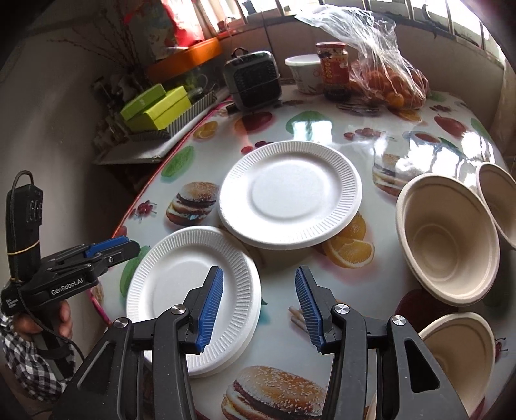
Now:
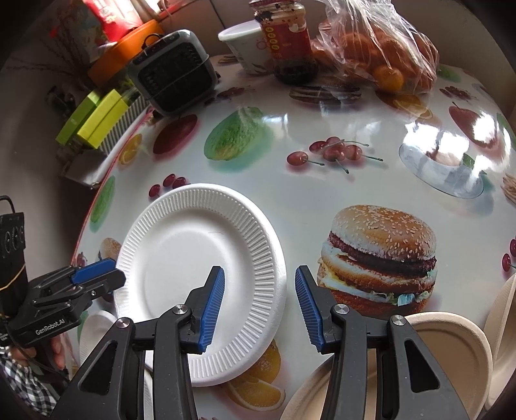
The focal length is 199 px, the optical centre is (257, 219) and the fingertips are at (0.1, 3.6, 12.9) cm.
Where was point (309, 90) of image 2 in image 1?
[347, 105]
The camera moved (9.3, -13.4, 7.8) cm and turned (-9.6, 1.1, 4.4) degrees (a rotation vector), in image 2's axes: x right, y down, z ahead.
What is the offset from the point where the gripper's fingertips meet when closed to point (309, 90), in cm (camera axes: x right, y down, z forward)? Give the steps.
In image 1: (347, 105)
Lens distortion: too large to triangulate
Estimated depth ≈ 21.0 cm
Right of the camera ≈ 6.7 cm
Down from the camera ≈ -16.5 cm
Offset = (right, down, depth) - fingertips = (6.7, -16.5, 21.0) - (0.1, 3.6, 12.9) = (6.6, -20.1, 8.1) cm
Would closing now pinch that exact spot? no
